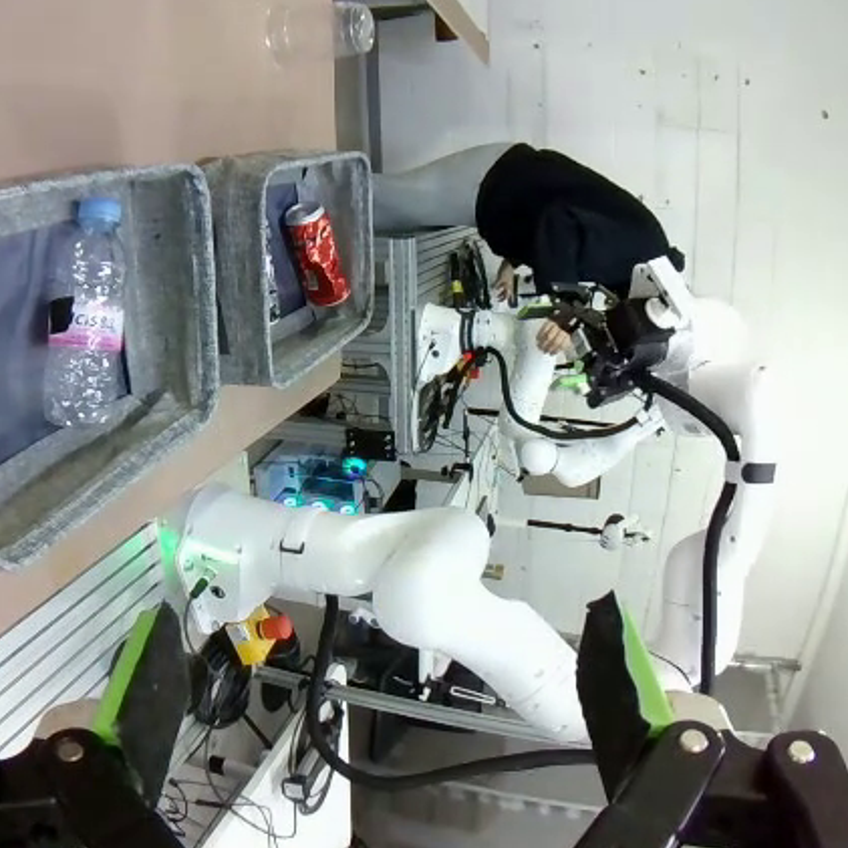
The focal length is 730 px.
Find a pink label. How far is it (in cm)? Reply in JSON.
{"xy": [95, 329], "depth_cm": 50.0}
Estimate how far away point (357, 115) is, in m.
3.414
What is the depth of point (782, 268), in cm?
291.9
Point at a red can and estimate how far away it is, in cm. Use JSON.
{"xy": [309, 228], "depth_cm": 83.5}
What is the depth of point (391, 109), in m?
3.472
